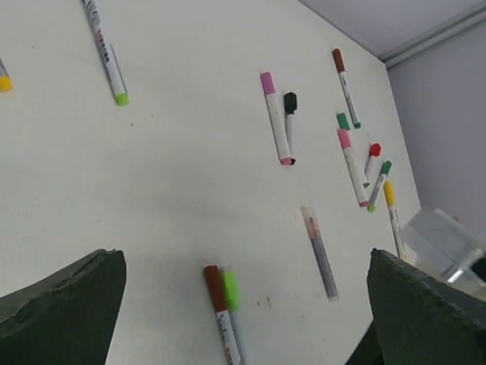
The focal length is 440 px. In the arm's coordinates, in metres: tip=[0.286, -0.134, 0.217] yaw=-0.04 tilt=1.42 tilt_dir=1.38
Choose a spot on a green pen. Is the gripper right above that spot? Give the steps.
Green pen: at (228, 278)
Spot straight below the gripper: (16, 333)
Error right in the image ~ 0.168 m
Error up in the image ~ 0.075 m
Image right, in the arm's axes = (cos(yaw), sin(yaw)) = (cos(-0.04), sin(-0.04)) = (0.999, -0.040)
Image up, in the arm's axes = (-sin(yaw), cos(yaw)) = (0.040, 0.999)
Move = error right * image right + error up * image up = 0.168 * (0.999, -0.040) + 0.075 * (0.040, 0.999) = (0.171, 0.068) m
New position = tip + move = (0.286, -0.134) + (0.171, 0.068) = (0.457, -0.066) m
Length of the move = sqrt(0.171**2 + 0.068**2) = 0.184 m
Lined up (within 0.02 m)? 0.184 >= 0.02, so no
